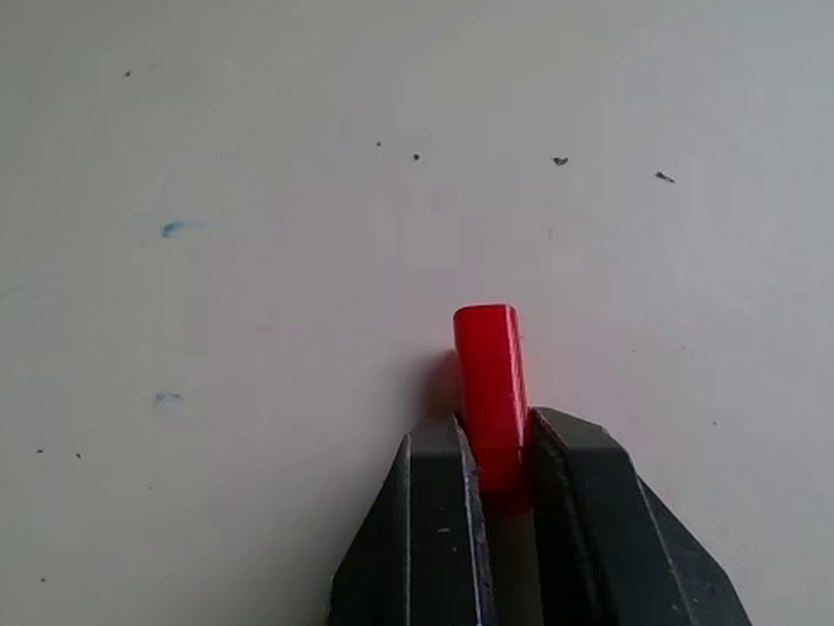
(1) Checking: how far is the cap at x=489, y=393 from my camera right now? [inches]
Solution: 3.8
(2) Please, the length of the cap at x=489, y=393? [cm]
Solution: 3.1
